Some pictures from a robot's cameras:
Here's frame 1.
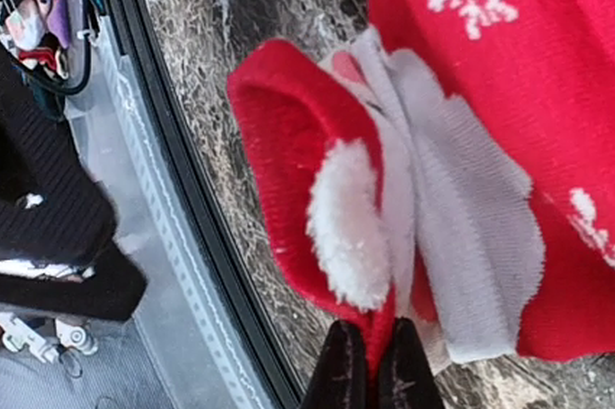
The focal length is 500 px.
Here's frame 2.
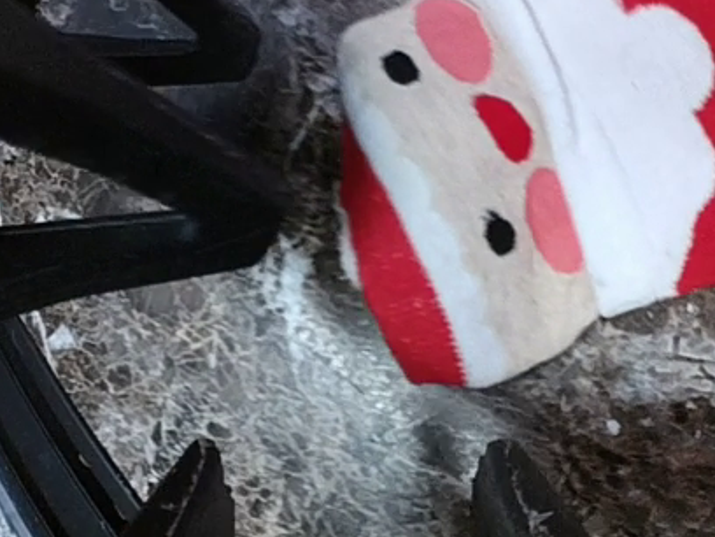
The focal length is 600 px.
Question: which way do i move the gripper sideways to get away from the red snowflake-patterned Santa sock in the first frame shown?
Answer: Left

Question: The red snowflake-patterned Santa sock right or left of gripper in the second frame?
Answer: Right

